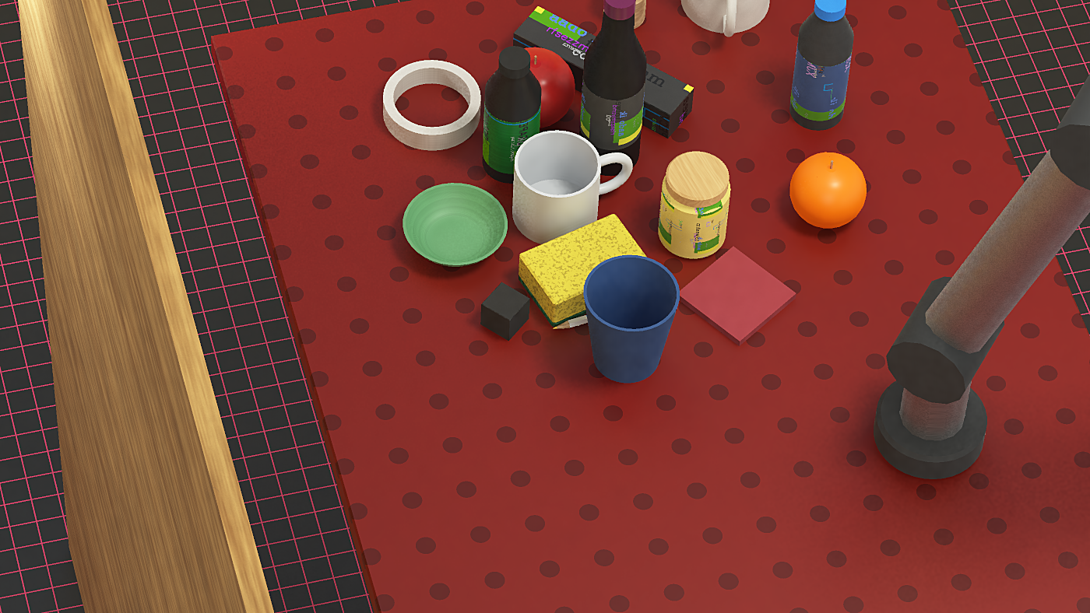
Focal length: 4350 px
In this picture, how far from the camera is the surface at 922,316?
(A) 6.1 m (B) 3.9 m
(B) 3.9 m
Estimate the distance from the camera to the bowl seen at 455,224.
(A) 4.2 m (B) 2.7 m
(A) 4.2 m
Determine the distance from the bottle seen at 614,86 to the cup seen at 629,315.
(A) 0.2 m (B) 0.5 m
(A) 0.2 m
